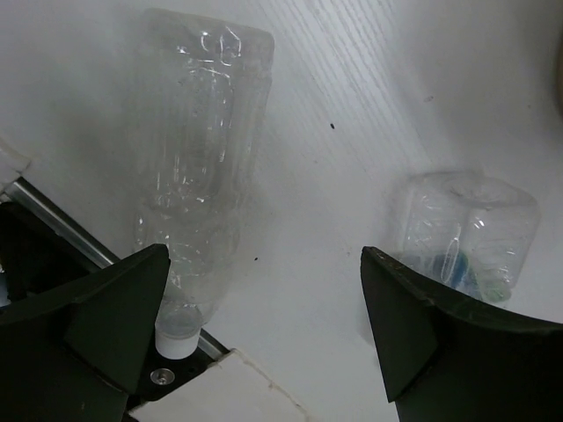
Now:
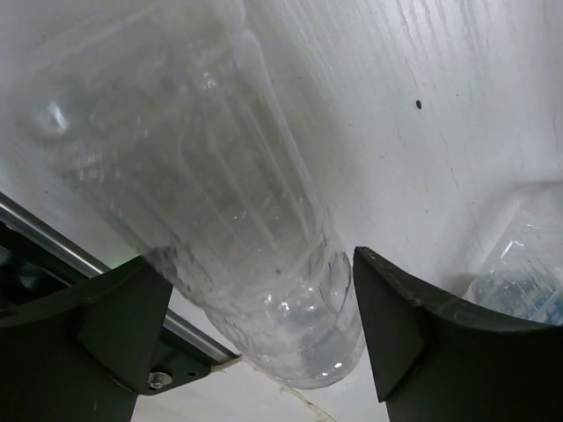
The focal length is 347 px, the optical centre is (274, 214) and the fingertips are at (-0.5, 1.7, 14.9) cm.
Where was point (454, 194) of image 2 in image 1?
[370, 186]
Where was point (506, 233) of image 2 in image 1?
[414, 215]
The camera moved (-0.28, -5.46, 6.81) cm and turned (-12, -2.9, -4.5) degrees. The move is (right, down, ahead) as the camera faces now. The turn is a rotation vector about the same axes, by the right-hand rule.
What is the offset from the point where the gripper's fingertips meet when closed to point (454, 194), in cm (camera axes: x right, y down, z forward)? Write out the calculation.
Same point in image 1: (370, 186)
Lens distortion: small
Without the rotation = (370, 186) rotated by (12, 2.9, 4.5) degrees = (398, 118)
Shift in y = 118 - 194 = -76 px
Pixels from centre = 118 - 214 = -96 px
Depth = (focal length * move down - pixels from centre * move ahead) / shift = (347 * (-5.46) - (-96) * 6.81) / (-76) = (-1894.62 - (-653.76)) / (-76) = -1240.86 / (-76) = 16.3 cm
Right of the camera = (x - centre x) * depth / focal length = (454 - 274) * 16.3 / 347 = 8.5 cm
Down from the camera = (y - centre y) * depth / focal length = (194 - 214) * 16.3 / 347 = -0.9 cm
Offset = (right, down, depth) - fingertips = (8.5, -0.9, 16.3) - (-0.5, 1.7, 14.9) = (9.0, -2.6, 1.4) cm
Between the fingers? no
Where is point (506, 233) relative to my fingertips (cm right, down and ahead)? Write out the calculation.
Same point in image 1: (414, 215)
Lens distortion: small
Without the rotation = (414, 215) rotated by (12, 2.9, 4.5) degrees = (440, 153)
Shift in y = 153 - 233 = -80 px
Pixels from centre = 153 - 214 = -61 px
Depth = (focal length * move down - pixels from centre * move ahead) / shift = (347 * (-5.46) - (-61) * 6.81) / (-80) = (-1894.62 - (-415.41)) / (-80) = -1479.21 / (-80) = 18.5 cm
Right of the camera = (x - centre x) * depth / focal length = (506 - 274) * 18.5 / 347 = 12.4 cm
Down from the camera = (y - centre y) * depth / focal length = (233 - 214) * 18.5 / 347 = 1.0 cm
Offset = (right, down, depth) - fingertips = (12.4, 1.0, 18.5) - (-0.5, 1.7, 14.9) = (12.9, -0.7, 3.6) cm
Between the fingers? no
